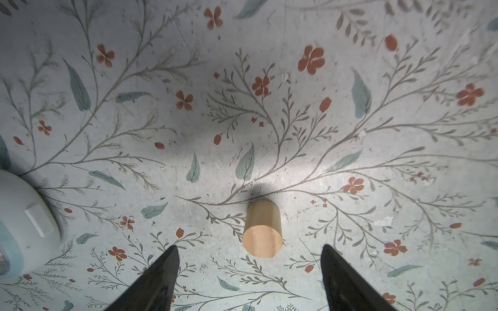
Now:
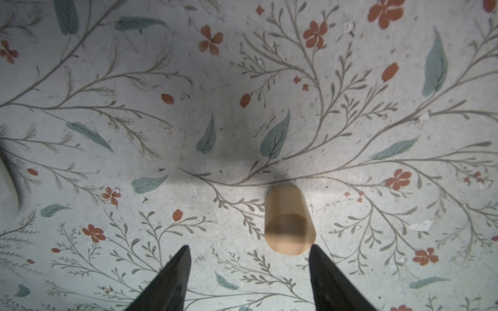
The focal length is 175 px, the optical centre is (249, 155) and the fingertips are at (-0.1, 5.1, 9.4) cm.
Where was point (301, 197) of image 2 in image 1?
[273, 209]
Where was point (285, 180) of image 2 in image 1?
[260, 196]
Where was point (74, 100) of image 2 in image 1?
[92, 155]
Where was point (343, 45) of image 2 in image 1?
[284, 90]
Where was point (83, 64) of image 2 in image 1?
[96, 129]
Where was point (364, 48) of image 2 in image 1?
[300, 90]
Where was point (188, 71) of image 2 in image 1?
[171, 124]
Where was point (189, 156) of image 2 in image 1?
[181, 186]
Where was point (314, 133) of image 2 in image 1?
[275, 157]
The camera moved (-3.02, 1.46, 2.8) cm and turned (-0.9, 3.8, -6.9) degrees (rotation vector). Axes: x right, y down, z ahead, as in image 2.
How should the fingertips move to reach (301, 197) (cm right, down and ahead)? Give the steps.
In image 1: (273, 209)
Lens distortion: small
With the camera's turn undone = (273, 209) rotated by (0.9, -3.8, 6.9) degrees = (255, 207)
Shift in x = 255 - 301 = -46 px
Pixels from centre = 255 - 249 = 6 px
Depth = (focal length * move right - pixels from centre * move ahead) / shift = (175 * (-3.02) - 6 * 2.8) / (-46) = (-528.5 - 16.8) / (-46) = -545.3 / (-46) = 11.9 cm
Right of the camera ≈ 3.5 cm
Down from the camera ≈ 2.6 cm
Offset = (right, down, depth) - fingertips = (3.5, 2.6, 11.9) - (-0.1, 5.1, 9.4) = (3.6, -2.5, 2.5) cm
Between the fingers? no
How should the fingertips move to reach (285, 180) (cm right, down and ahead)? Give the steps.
In image 1: (260, 196)
Lens distortion: small
With the camera's turn undone = (260, 196) rotated by (0.9, -3.8, 6.9) degrees = (244, 193)
Shift in x = 244 - 285 = -41 px
Pixels from centre = 244 - 249 = -5 px
Depth = (focal length * move right - pixels from centre * move ahead) / shift = (175 * (-3.02) - (-5) * 2.8) / (-41) = (-528.5 - (-14)) / (-41) = -514.5 / (-41) = 12.5 cm
Right of the camera = (x - centre x) * depth / focal length = (285 - 249) * 12.5 / 175 = 2.6 cm
Down from the camera = (y - centre y) * depth / focal length = (180 - 155) * 12.5 / 175 = 1.8 cm
Offset = (right, down, depth) - fingertips = (2.6, 1.8, 12.5) - (-0.1, 5.1, 9.4) = (2.7, -3.3, 3.1) cm
Between the fingers? no
